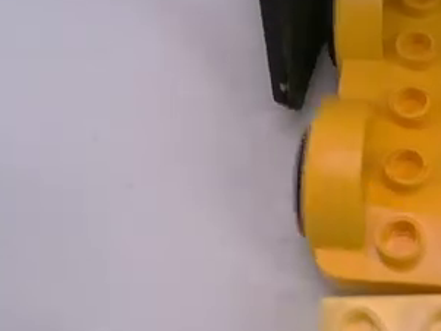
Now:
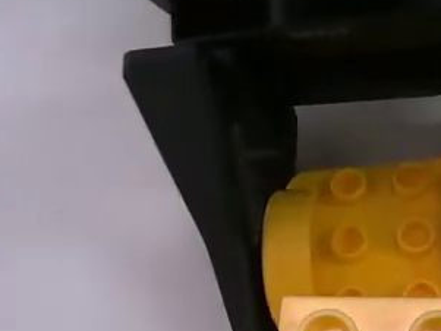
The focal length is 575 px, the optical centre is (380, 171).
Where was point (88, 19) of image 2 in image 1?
out of view
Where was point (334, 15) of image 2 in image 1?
out of view
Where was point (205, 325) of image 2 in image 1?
[230, 47]
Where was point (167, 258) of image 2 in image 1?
out of view
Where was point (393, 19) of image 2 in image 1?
out of view
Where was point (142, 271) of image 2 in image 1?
out of view
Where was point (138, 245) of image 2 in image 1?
out of view
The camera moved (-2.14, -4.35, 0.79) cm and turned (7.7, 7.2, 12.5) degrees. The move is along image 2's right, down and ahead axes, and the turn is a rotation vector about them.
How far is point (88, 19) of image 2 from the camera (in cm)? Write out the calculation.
In image 1: out of view, so can't triangulate
Depth ≈ 23.4 cm
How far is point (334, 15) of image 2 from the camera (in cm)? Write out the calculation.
In image 1: out of view, so can't triangulate
Depth ≈ 11.2 cm
